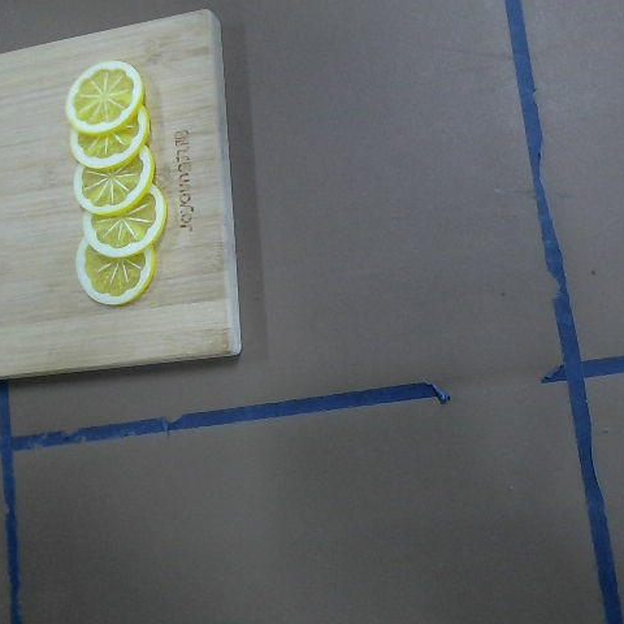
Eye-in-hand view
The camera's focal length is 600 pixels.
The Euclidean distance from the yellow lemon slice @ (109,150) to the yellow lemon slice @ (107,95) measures 4.0 centimeters.
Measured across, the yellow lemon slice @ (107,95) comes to 5.9 centimeters.
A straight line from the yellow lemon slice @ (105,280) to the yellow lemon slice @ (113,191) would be 6.0 centimeters long.
